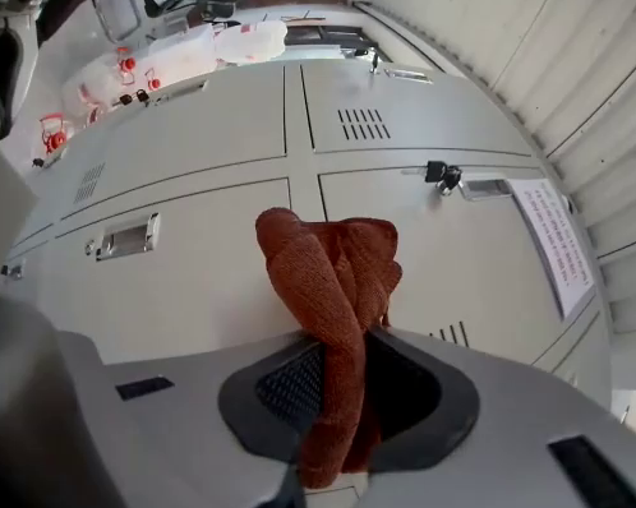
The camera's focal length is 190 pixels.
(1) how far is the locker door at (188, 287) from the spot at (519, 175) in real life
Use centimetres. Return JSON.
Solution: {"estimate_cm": 45.7}
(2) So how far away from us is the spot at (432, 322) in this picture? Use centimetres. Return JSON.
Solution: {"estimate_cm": 14.5}
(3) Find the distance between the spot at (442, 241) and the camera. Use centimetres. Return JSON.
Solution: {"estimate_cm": 16.5}
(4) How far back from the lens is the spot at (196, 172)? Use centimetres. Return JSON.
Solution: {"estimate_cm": 19.9}
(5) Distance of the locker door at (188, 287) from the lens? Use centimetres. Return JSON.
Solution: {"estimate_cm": 16.3}
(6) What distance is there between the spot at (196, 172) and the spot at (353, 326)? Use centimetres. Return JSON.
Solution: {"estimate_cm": 22.9}
